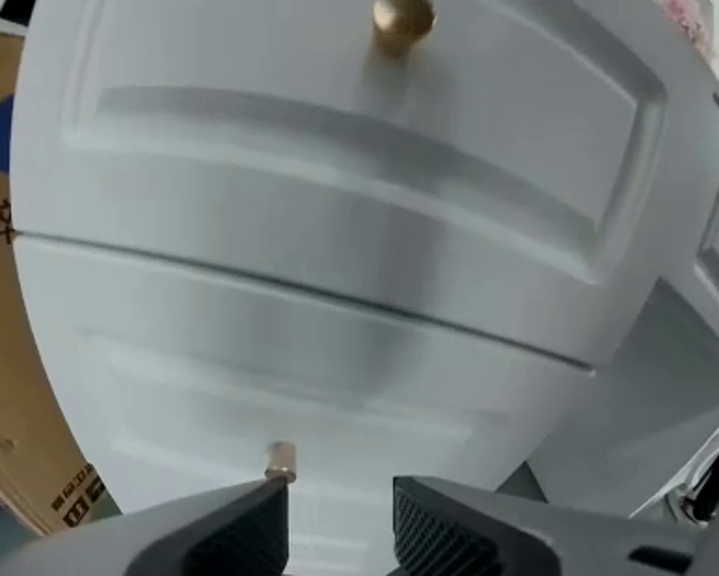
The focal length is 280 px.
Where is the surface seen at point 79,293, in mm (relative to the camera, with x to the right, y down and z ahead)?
(-147, -4, 110)

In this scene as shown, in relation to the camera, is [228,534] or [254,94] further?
[254,94]

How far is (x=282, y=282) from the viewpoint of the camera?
124mm

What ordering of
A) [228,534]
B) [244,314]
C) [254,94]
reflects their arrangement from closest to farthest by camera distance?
[228,534], [254,94], [244,314]

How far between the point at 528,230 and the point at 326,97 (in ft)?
0.340

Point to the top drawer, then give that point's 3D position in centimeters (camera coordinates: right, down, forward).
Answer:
(297, 96), at (-2.2, -7.5, 10.0)

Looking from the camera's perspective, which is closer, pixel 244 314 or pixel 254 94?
pixel 254 94

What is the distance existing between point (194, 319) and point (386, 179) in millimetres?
108

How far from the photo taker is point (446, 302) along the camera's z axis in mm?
134

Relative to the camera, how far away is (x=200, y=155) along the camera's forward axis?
4.01 inches

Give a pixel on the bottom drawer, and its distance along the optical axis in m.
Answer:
(352, 386), 0.145 m

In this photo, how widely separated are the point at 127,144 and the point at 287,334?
0.113 m

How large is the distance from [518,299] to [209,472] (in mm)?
235

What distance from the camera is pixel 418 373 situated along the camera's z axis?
0.145 m

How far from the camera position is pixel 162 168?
0.330 feet

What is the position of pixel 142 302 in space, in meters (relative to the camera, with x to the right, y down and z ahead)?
(-0.107, 0.003, 0.117)

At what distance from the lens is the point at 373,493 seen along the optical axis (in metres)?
0.182

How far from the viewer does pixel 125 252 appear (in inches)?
4.29

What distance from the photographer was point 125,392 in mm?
133
